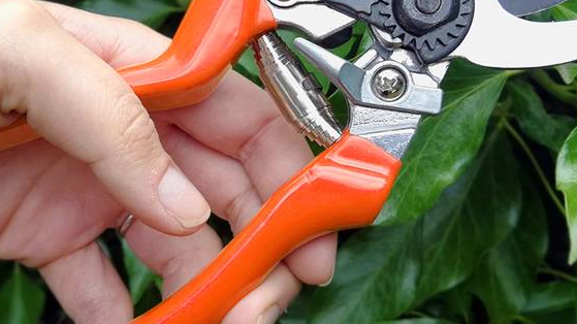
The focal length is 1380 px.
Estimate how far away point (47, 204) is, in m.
0.40
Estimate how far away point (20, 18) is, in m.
0.33
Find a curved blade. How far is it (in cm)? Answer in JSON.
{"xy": [564, 36], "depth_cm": 32.5}
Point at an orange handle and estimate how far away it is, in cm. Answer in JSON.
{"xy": [151, 82], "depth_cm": 33.8}
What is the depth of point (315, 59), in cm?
34.3
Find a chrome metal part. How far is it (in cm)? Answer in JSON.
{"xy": [295, 90], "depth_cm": 34.0}
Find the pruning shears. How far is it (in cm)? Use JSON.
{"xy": [375, 91], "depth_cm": 34.1}
